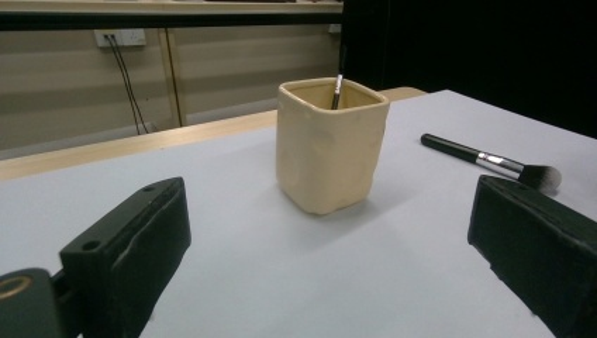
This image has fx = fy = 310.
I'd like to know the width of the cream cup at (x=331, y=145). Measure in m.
0.096 meters
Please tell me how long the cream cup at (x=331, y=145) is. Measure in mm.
138 millimeters
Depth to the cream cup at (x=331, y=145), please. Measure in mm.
246 millimeters
